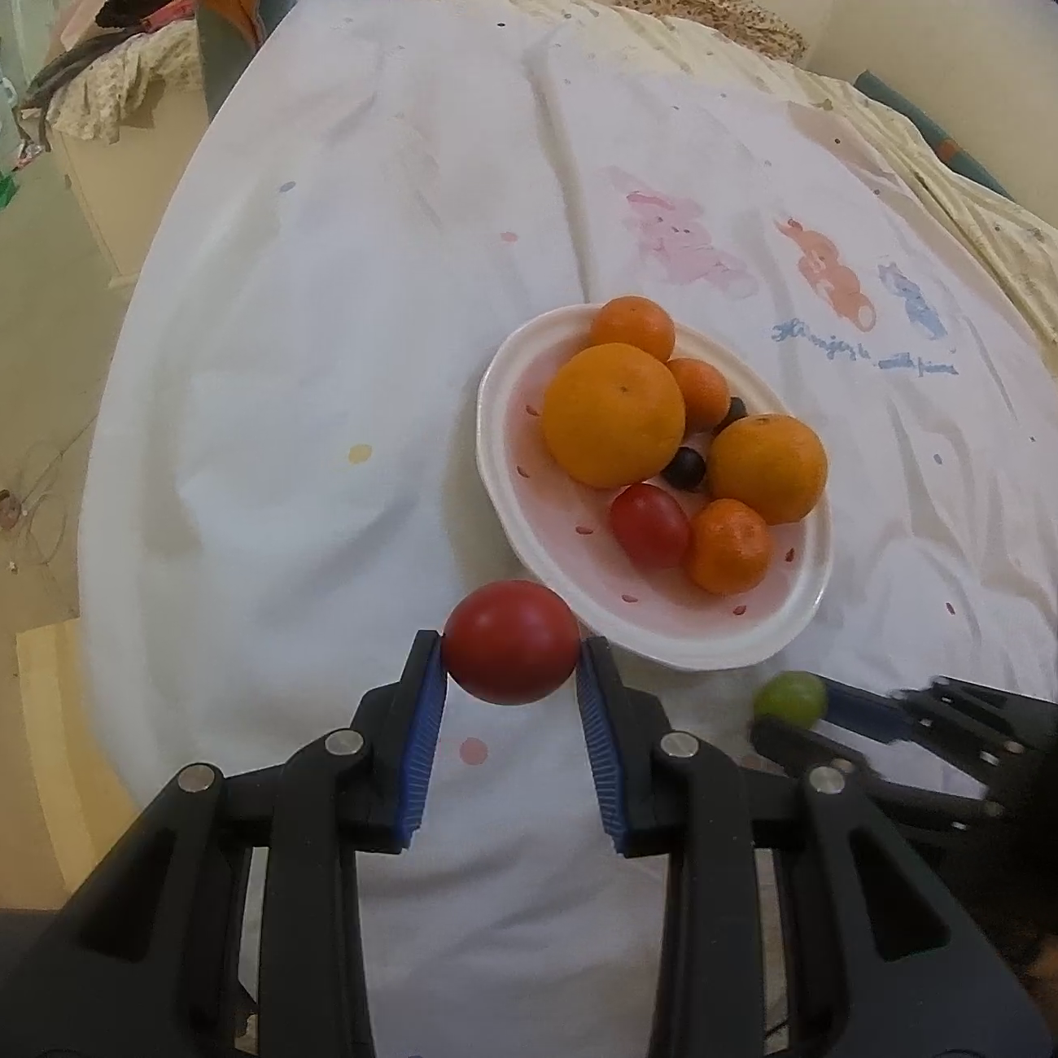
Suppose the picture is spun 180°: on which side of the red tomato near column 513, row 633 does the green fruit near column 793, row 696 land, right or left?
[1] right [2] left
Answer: 2
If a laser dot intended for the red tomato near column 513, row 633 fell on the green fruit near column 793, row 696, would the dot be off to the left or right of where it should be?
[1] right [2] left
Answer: 1
